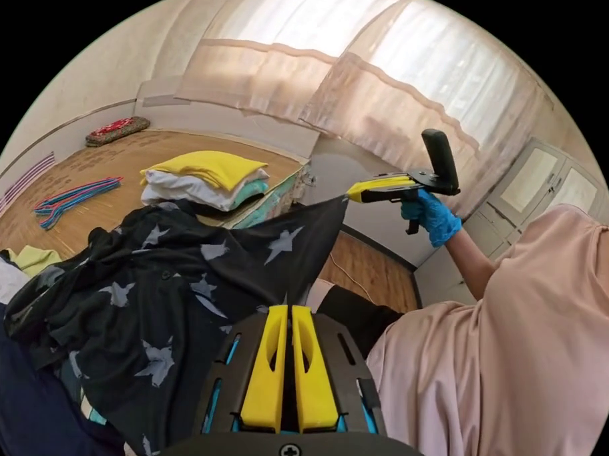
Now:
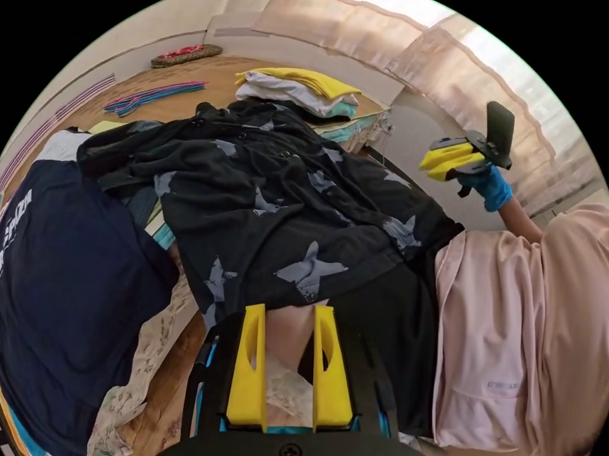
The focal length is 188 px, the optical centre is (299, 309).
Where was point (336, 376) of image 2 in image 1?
moved
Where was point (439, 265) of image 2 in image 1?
hidden
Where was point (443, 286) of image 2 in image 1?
hidden
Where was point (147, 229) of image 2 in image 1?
[82, 409]
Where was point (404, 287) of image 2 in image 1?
hidden
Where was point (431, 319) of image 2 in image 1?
out of view
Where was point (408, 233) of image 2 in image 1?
hidden
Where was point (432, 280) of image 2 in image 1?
hidden
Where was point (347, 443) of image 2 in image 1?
on the gripper
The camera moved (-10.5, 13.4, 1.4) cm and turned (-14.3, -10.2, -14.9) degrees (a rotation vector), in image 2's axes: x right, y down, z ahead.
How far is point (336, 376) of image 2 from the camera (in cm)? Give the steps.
Match in image 1: it moved, so can't triangulate
Estimated depth: about 7.7 cm
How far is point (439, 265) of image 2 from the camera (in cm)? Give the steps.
Match in image 1: hidden, so can't triangulate
Estimated depth: about 20.7 cm
